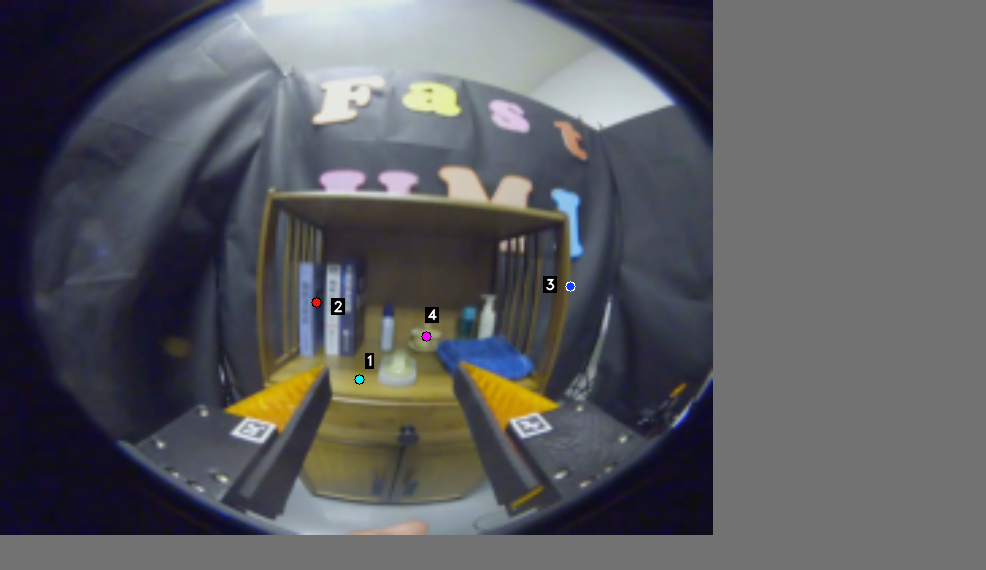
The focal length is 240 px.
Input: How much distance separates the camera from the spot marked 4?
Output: 0.580 metres
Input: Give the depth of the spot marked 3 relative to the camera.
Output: 0.310 metres
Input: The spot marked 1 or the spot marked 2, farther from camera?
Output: the spot marked 2
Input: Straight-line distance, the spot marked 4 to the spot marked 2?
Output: 0.294 metres
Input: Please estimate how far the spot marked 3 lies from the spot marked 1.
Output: 0.454 metres
